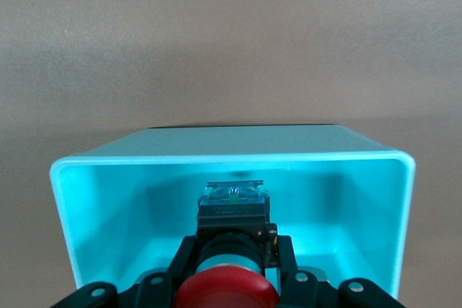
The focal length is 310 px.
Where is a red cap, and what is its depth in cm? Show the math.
Pixel: (221, 294)
Edge pixels: (176, 295), (277, 295)
Size in pixels = 277 - 176 = 101 px
Physical size ≈ 3.5 cm
Depth = focal length · physical size / size in pixels = 310 · 3.5 / 101 = 10.7 cm
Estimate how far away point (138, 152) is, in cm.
13.2
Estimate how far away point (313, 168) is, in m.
0.199
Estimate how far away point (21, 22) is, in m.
0.175
